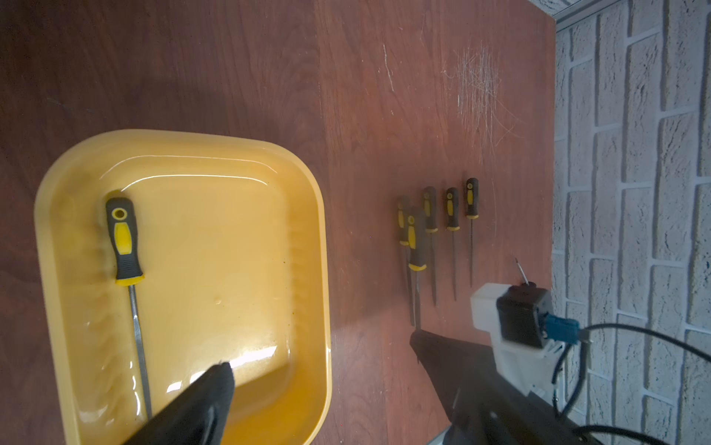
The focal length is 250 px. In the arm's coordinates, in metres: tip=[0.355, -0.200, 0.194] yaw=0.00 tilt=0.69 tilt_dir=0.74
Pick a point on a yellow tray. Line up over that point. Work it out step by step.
Yellow tray: pixel (233, 289)
Spot straight below the gripper: (257, 277)
Gap right in the image ≈ -0.022 m
Gap up in the image ≈ -0.009 m
Image right, in the arm's axes = (cos(yaw), sin(yaw)) = (cos(0.00), sin(0.00)) = (1.000, 0.000)
Image up, in the arm's axes = (-sin(yaw), cos(yaw)) = (0.000, 1.000)
Move = gap right × image right + gap up × image up = -0.022 × (1.000, 0.000) + (-0.009) × (0.000, 1.000) = (-0.022, -0.009) m
Target = tip + move = (0.355, -0.200) + (-0.022, -0.009) = (0.333, -0.209) m
Length of the move = √((-0.022)² + (-0.009)²) = 0.024 m
Lined up to begin with (within 0.02 m)? 0.024 ≥ 0.02, so no
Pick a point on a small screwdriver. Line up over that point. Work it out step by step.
Small screwdriver: pixel (453, 195)
Spot straight below the gripper: (257, 277)
Gap right in the image ≈ 0.280 m
Gap up in the image ≈ 0.086 m
Image right, in the arm's axes = (cos(yaw), sin(yaw)) = (cos(0.00), sin(0.00)) = (1.000, 0.000)
Image up, in the arm's axes = (-sin(yaw), cos(yaw)) = (0.000, 1.000)
Move = gap right × image right + gap up × image up = 0.280 × (1.000, 0.000) + 0.086 × (0.000, 1.000) = (0.280, 0.086) m
Target = tip + move = (0.355, -0.200) + (0.280, 0.086) = (0.635, -0.114) m
Length of the move = √(0.280² + 0.086²) = 0.293 m
Lined up to begin with (within 0.02 m)? 0.293 ≥ 0.02, so no
